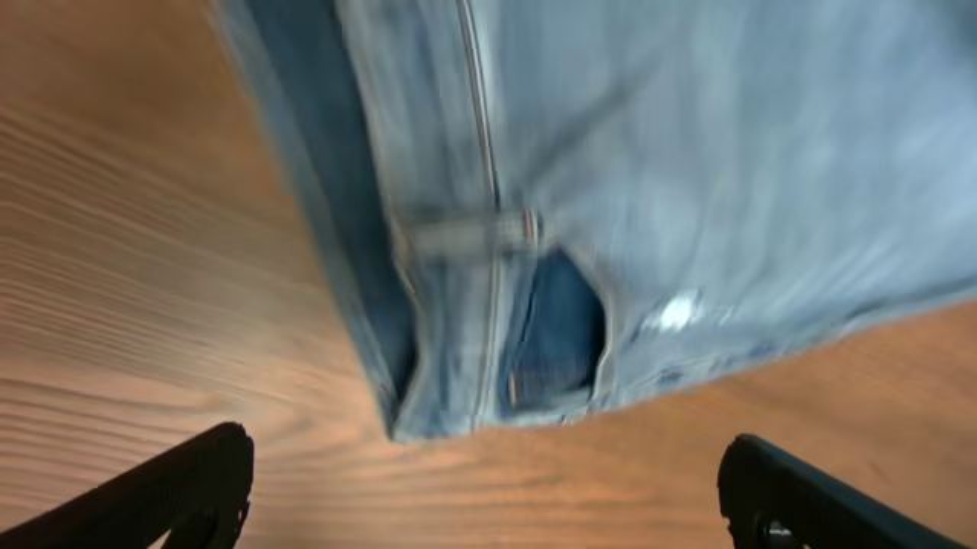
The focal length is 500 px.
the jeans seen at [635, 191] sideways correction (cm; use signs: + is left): -6.1
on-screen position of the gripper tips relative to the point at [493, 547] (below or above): above
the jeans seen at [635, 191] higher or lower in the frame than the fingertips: higher
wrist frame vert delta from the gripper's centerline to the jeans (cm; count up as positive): 1.4
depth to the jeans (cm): 20.4
